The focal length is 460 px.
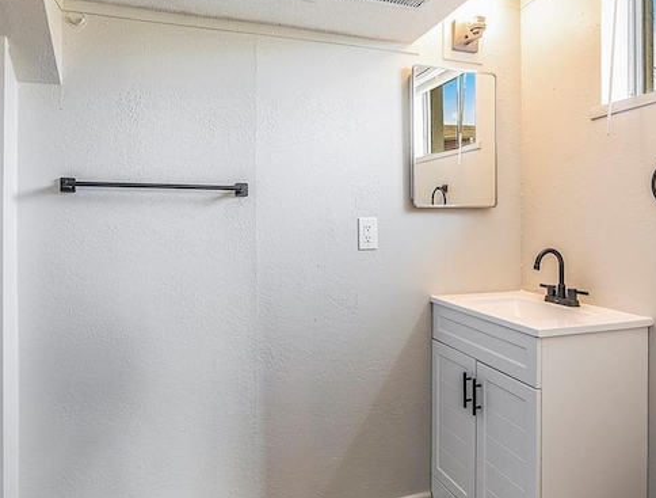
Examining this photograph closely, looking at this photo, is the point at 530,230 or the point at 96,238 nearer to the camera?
the point at 96,238

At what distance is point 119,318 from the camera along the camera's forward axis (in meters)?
1.63

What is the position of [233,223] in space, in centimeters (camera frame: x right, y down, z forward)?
(-34, -10, 171)

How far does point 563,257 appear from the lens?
1.83 metres

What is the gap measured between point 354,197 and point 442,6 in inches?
29.6

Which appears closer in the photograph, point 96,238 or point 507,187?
point 96,238

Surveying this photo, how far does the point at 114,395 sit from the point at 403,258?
1164mm

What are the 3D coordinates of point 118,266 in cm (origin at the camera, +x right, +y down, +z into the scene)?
(-71, 6, 161)

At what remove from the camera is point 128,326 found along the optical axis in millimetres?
1635

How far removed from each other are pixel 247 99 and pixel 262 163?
24 cm

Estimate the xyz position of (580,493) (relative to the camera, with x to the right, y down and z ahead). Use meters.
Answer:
(0.76, 0.73, 1.41)

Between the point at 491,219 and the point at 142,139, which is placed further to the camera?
the point at 491,219

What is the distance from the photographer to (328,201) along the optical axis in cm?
180

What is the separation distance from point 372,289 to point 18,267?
1224 millimetres

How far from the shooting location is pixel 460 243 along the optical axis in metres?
1.97

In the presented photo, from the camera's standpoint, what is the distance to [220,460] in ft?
5.74

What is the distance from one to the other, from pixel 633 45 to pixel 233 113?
1.45 m

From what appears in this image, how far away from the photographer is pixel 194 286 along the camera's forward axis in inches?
66.3

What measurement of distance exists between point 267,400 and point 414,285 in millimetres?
730

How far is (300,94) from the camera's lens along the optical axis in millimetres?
1744

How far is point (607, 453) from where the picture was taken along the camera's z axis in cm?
144
